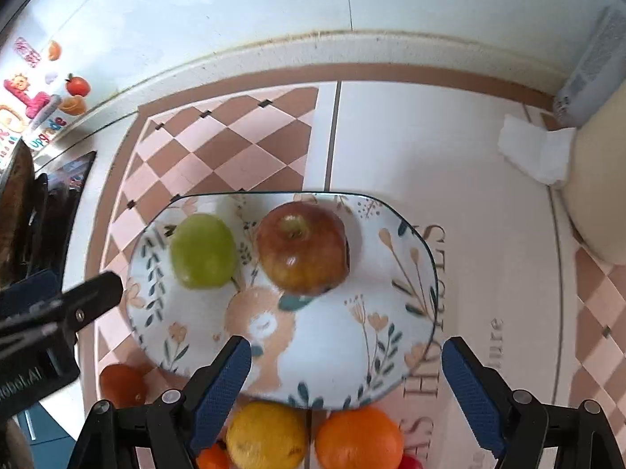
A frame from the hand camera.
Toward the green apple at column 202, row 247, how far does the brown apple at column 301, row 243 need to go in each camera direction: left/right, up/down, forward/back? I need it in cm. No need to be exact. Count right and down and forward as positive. (-7, 0, 1)
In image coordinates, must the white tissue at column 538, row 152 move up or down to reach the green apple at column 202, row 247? down
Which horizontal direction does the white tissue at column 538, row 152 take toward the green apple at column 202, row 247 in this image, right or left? left
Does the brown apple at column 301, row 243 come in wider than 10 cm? no
